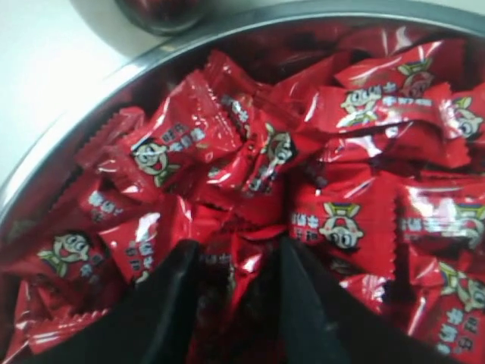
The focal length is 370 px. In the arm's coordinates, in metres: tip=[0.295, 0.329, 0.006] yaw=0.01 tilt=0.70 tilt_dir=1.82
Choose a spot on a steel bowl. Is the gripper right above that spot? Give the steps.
Steel bowl: pixel (250, 36)
Spot straight below the gripper: (239, 264)
Error right in the image ≈ 0.004 m
Error up in the image ≈ 0.081 m
Image right, in the arm's axes = (cos(yaw), sin(yaw)) = (cos(0.01), sin(0.01)) = (1.000, 0.010)
Image up, in the arm's axes = (-sin(yaw), cos(yaw)) = (-0.010, 1.000)
Move = error right × image right + error up × image up = 0.004 × (1.000, 0.010) + 0.081 × (-0.010, 1.000) = (0.003, 0.081) m
New position = tip + move = (0.295, 0.329) + (0.003, 0.081) = (0.298, 0.410) m
Distance to move = √(0.003² + 0.081²) = 0.081 m
Lined up (within 0.02 m)? 0.081 ≥ 0.02, so no
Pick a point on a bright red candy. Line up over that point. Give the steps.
Bright red candy: pixel (406, 73)
Spot straight below the gripper: (239, 264)
Error right in the image ≈ 0.056 m
Error up in the image ≈ 0.061 m
Image right, in the arm's axes = (cos(yaw), sin(yaw)) = (cos(0.01), sin(0.01)) = (1.000, 0.010)
Image up, in the arm's axes = (-sin(yaw), cos(yaw)) = (-0.010, 1.000)
Move = error right × image right + error up × image up = 0.056 × (1.000, 0.010) + 0.061 × (-0.010, 1.000) = (0.055, 0.062) m
New position = tip + move = (0.295, 0.329) + (0.055, 0.062) = (0.350, 0.391) m
Distance to move = √(0.055² + 0.062²) = 0.083 m
Lined up to begin with (within 0.02 m)? 0.083 ≥ 0.02, so no
